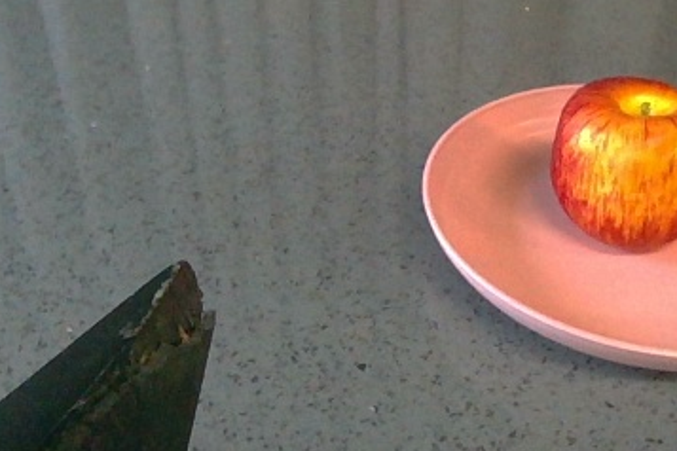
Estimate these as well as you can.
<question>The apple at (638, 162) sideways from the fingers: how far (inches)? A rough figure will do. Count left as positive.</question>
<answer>-3</answer>
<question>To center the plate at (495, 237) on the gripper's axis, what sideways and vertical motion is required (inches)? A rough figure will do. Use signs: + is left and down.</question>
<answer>-1, 6</answer>
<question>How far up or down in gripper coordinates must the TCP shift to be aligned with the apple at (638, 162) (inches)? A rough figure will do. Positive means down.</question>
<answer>4</answer>
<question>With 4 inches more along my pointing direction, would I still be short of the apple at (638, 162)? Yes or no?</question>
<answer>Yes</answer>
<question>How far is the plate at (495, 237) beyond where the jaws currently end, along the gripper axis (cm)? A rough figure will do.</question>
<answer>19</answer>
